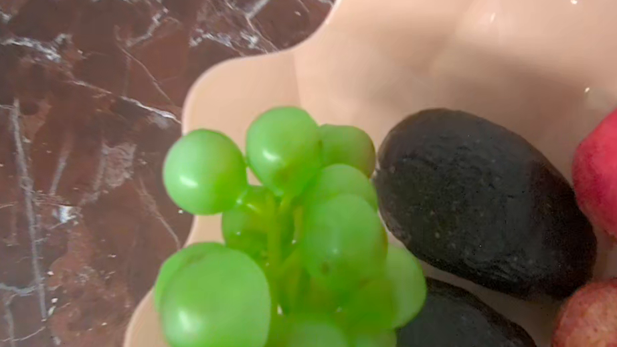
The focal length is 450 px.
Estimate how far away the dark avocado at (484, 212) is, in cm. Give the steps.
Actual size ≈ 5.2 cm
Opposite edges: (459, 275), (517, 134)
Size in pixels = √((517 − 459)² + (275 − 134)²) = 152 px
Distance = focal length × actual size / size in pixels = 450 × 5.2 / 152 = 15.4 cm
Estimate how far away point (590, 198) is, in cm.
14.8
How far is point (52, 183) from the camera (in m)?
0.278
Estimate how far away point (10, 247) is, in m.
0.274
